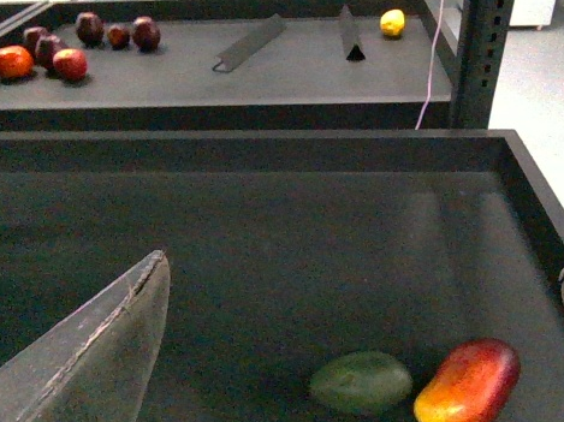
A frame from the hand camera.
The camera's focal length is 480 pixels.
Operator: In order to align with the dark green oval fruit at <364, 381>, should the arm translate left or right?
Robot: right
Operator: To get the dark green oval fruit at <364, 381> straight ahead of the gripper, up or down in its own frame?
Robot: down
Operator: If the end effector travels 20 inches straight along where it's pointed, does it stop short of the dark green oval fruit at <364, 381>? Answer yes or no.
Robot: no
